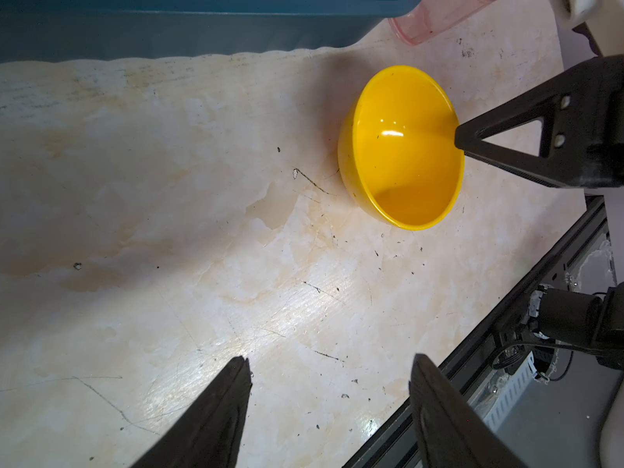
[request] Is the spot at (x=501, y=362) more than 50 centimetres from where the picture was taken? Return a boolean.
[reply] false
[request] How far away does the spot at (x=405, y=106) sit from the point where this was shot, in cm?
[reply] 20.6
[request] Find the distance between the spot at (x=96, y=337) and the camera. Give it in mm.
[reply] 159
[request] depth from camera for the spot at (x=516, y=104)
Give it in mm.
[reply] 166
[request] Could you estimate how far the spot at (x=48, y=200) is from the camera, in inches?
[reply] 5.8
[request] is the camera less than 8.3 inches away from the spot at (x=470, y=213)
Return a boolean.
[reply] false
